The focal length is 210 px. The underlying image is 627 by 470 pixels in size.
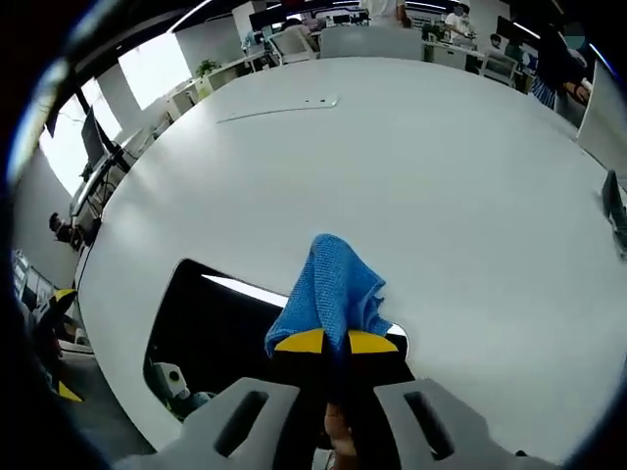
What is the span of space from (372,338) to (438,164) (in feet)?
0.691

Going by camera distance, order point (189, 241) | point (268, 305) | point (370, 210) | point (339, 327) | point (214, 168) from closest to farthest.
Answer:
point (339, 327), point (268, 305), point (370, 210), point (189, 241), point (214, 168)

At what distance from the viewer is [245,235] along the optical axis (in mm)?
195

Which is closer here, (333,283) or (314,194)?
(333,283)

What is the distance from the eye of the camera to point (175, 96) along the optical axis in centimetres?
276.2

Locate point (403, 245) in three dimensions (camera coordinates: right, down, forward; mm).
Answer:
(66, 7, 161)

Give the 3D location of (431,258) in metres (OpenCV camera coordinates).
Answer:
(0.088, 0.018, 0.151)

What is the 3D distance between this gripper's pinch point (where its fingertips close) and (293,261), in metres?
0.065

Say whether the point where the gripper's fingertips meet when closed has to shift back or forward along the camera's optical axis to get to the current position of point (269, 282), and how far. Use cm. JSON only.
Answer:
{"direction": "forward", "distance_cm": 3.4}

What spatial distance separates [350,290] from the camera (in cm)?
11.6

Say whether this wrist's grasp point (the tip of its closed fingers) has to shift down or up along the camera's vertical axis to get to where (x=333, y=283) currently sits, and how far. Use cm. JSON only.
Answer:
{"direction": "up", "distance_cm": 2.9}

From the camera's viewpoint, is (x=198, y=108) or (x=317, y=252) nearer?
(x=317, y=252)

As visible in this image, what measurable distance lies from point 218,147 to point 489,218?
418 millimetres

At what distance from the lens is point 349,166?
0.221m

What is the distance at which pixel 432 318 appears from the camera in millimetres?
127

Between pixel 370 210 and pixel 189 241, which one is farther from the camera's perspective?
pixel 189 241

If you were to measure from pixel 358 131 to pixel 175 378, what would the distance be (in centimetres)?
36.1

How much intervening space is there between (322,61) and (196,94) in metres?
4.173

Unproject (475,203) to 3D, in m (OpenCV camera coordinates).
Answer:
(0.159, -0.036, 0.170)

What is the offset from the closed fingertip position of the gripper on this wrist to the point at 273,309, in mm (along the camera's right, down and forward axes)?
(-48, -1, 17)

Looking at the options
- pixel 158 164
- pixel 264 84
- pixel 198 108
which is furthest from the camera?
pixel 198 108

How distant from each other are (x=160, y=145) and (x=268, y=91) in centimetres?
40.6

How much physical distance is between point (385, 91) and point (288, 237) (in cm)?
38.5

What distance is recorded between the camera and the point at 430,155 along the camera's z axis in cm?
21.5

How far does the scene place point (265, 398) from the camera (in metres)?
0.052

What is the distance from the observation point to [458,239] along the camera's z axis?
154 mm

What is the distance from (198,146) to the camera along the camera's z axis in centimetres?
34.9
